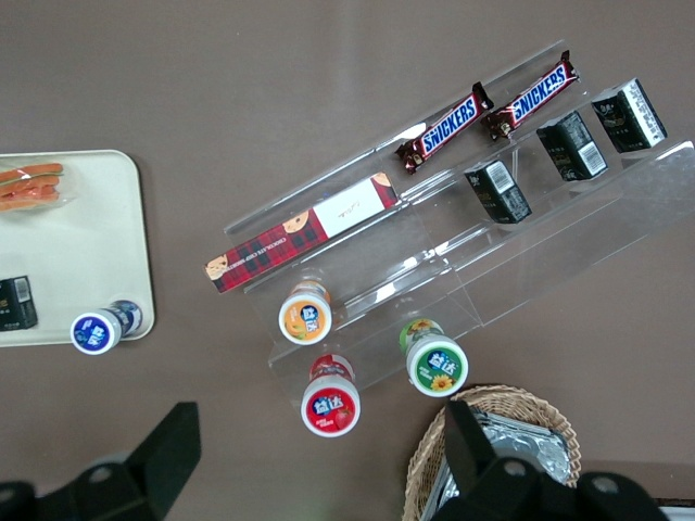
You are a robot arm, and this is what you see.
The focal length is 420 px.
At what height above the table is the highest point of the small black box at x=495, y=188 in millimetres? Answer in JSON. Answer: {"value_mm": 145}
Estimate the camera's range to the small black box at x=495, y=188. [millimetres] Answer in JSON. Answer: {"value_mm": 447}
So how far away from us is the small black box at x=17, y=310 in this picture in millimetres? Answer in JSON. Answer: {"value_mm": 567}
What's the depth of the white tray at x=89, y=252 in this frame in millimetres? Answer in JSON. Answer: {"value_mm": 586}
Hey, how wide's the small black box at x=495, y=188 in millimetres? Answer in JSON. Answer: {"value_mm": 47}
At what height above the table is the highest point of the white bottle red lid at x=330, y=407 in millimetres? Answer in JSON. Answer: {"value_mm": 233}
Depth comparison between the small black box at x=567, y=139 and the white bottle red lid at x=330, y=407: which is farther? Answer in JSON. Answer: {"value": "small black box"}
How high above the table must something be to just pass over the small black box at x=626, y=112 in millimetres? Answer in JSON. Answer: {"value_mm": 144}
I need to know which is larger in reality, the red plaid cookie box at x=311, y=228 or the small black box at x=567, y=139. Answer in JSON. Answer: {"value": "red plaid cookie box"}
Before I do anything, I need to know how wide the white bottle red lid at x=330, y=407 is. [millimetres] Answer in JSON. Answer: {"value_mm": 51}
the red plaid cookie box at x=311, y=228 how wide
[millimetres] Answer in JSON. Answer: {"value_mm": 41}
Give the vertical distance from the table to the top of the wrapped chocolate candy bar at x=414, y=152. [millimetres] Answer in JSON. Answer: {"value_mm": 51}
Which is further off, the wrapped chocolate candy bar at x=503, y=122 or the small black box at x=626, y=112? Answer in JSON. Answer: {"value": "wrapped chocolate candy bar"}
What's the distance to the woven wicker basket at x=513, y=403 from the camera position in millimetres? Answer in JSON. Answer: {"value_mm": 591}
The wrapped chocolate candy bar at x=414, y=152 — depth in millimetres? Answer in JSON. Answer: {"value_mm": 538}
